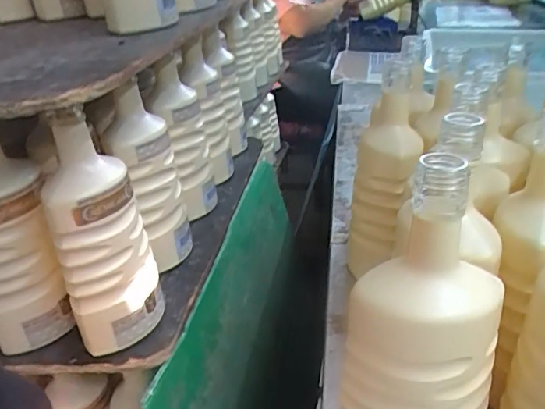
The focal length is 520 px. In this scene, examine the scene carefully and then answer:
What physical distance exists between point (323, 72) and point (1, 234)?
2.606 ft

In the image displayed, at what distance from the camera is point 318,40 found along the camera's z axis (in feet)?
3.656

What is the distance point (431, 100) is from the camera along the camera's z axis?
554 millimetres

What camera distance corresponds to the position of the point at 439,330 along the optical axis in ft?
0.976

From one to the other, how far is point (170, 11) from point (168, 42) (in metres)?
0.050

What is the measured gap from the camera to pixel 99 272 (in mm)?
469

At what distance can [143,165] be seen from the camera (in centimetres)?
54.0

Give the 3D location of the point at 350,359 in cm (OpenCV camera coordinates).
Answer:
(5.2, 10.4, 34.6)

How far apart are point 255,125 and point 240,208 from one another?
19.87 inches

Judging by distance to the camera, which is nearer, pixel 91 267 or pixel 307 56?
pixel 91 267

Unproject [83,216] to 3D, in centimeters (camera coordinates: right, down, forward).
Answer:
(-16.0, 1.0, 44.0)

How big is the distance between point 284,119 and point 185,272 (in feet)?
2.731

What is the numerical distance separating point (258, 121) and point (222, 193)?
0.456 meters

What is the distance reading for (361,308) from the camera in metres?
0.328

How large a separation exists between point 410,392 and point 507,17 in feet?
2.165

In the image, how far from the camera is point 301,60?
1.207 meters

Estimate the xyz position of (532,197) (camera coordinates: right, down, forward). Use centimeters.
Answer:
(20.1, -0.6, 39.3)

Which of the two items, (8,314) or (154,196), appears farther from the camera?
(154,196)

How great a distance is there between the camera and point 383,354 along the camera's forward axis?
326mm

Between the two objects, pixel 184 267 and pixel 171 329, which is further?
pixel 184 267

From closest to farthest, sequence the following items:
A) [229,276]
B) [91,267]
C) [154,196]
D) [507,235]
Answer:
[507,235]
[91,267]
[154,196]
[229,276]

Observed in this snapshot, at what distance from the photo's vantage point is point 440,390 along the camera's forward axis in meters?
0.320

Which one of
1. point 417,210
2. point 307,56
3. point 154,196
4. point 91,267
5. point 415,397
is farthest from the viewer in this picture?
point 307,56
